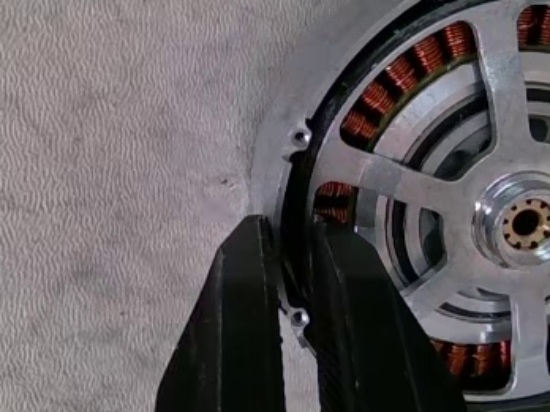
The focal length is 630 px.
### Say how far the housing at (504,226) is from the surface at (203,131).
6.1 cm

### Can you tell how far the housing at (504,226) is from the camera?
10.7 cm

### Not the pixel distance, the real one: how far is the surface at (198,234) from the surface at (266,14)?
5.0 cm

### Depth estimate for the surface at (427,49), please.
10.0 cm

### For the surface at (198,234) and the surface at (64,62), which is farther from the camera?
the surface at (198,234)

### Which of these two is further from the camera: the surface at (203,131), the surface at (399,196)?
the surface at (203,131)

### Checking: how far is the surface at (52,256) from my camera right now?
12.3 cm

